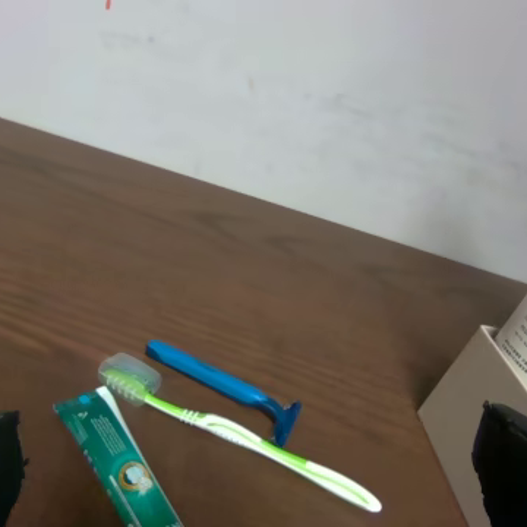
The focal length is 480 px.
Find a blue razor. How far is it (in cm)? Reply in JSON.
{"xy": [166, 353], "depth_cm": 32.8}
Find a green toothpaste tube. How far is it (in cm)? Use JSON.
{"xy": [91, 416], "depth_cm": 27.0}
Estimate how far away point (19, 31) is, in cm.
54.3
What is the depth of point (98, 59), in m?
0.55
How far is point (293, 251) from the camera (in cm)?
53.1
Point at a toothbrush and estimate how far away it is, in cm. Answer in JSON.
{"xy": [123, 382], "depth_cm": 29.5}
